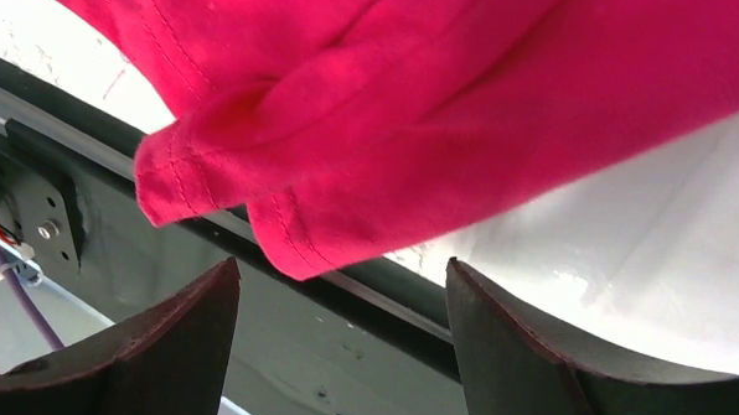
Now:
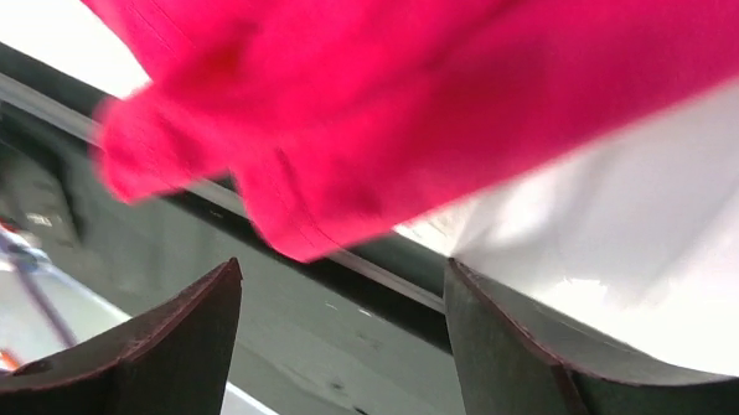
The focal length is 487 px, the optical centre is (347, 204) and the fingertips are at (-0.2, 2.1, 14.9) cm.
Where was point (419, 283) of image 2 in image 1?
[400, 300]
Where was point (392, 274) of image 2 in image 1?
[376, 292]
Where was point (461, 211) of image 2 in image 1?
[442, 239]
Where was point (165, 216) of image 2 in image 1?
[167, 233]
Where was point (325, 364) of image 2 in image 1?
[311, 373]
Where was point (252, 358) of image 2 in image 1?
[239, 366]
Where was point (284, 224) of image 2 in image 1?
[285, 247]
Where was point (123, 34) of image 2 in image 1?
[152, 76]
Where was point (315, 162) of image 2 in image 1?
[319, 196]
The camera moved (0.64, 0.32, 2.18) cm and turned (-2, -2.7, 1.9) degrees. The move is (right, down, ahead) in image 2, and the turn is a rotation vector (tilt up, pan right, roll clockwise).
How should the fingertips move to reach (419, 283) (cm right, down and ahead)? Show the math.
In image 1: (400, 300)
Lens distortion: small
With the camera's turn undone = (400, 300) rotated by (2, 2.7, -1.9) degrees = (426, 281)
Disparity in x = 426 - 419 = 7 px, too small to triangulate
Depth by eye ≈ 16.2 cm
Right of the camera = (x - centre x) · depth / focal length = (419 - 347) · 16.2 / 487 = 2.4 cm
Down from the camera = (y - centre y) · depth / focal length = (283 - 204) · 16.2 / 487 = 2.6 cm
From the fingertips = (right, down, depth) - fingertips = (2.4, 2.6, 16.2) - (-0.2, 2.1, 14.9) = (2.6, 0.5, 1.3) cm
Between the fingers? maybe
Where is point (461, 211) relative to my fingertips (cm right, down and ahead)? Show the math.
In image 1: (442, 239)
Lens distortion: small
With the camera's turn undone = (442, 239) rotated by (2, 2.7, -1.9) degrees = (467, 219)
Disparity in y = 219 - 211 = 8 px, too small to triangulate
Depth by eye ≈ 13.4 cm
Right of the camera = (x - centre x) · depth / focal length = (461 - 347) · 13.4 / 487 = 3.1 cm
Down from the camera = (y - centre y) · depth / focal length = (211 - 204) · 13.4 / 487 = 0.2 cm
From the fingertips = (right, down, depth) - fingertips = (3.1, 0.2, 13.4) - (-0.2, 2.1, 14.9) = (3.3, -1.9, -1.5) cm
Between the fingers? no
